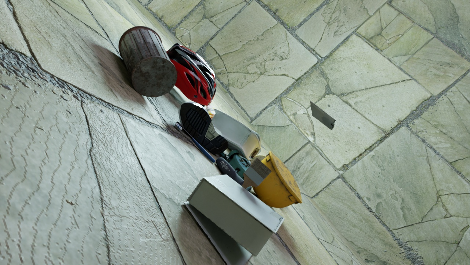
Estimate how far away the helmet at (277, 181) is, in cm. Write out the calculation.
Edge pixels: (264, 157), (301, 202)
Actual size across the line of sight ≈ 20.4 cm
Size in pixels = √((301 − 264)² + (202 − 157)²) = 58 px
Focal length ≈ 340 px
Depth = focal length × actual size / size in pixels = 340 × 20.4 / 58 = 119.6 cm
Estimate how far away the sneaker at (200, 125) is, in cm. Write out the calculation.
Edge pixels: (183, 103), (219, 154)
Actual size across the line of sight ≈ 19.7 cm
Size in pixels = √((219 − 183)² + (154 − 103)²) = 62 px
Depth = focal length × actual size / size in pixels = 340 × 19.7 / 62 = 108.0 cm
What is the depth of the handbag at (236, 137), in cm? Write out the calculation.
Edge pixels: (211, 118), (260, 149)
Actual size across the line of sight ≈ 21.2 cm
Size in pixels = √((260 − 211)² + (149 − 118)²) = 58 px
Depth = focal length × actual size / size in pixels = 340 × 21.2 / 58 = 124.3 cm
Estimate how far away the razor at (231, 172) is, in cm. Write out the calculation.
Edge pixels: (218, 157), (248, 190)
Actual size across the line of sight ≈ 13.3 cm
Size in pixels = √((248 − 218)² + (190 − 157)²) = 45 px
Depth = focal length × actual size / size in pixels = 340 × 13.3 / 45 = 100.5 cm
